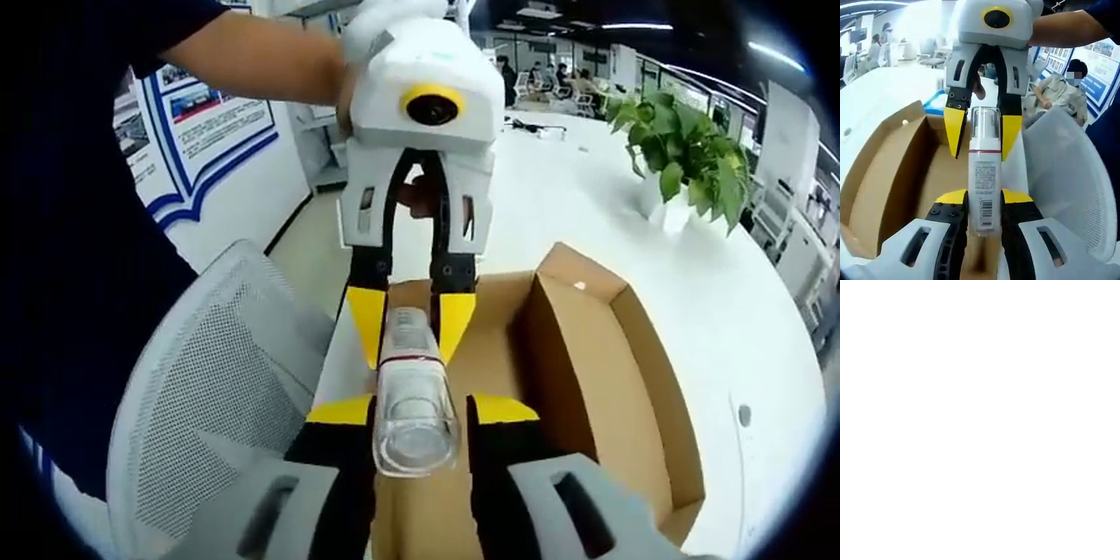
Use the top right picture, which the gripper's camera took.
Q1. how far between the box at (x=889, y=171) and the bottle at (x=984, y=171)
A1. 16.0 centimeters

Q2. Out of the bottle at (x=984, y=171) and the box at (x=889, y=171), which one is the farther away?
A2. It would be the box.

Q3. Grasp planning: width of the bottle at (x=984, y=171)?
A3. Close to 2.6 centimeters.

